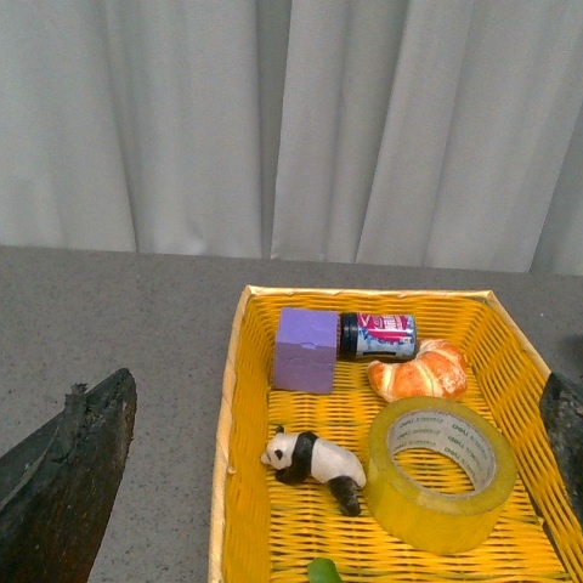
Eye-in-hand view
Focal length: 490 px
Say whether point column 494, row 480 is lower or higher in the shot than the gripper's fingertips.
lower
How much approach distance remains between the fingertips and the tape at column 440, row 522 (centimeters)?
13.0
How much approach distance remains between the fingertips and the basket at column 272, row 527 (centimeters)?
14.6
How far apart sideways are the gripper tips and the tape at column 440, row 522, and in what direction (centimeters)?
right by 9.3
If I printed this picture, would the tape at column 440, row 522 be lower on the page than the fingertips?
yes
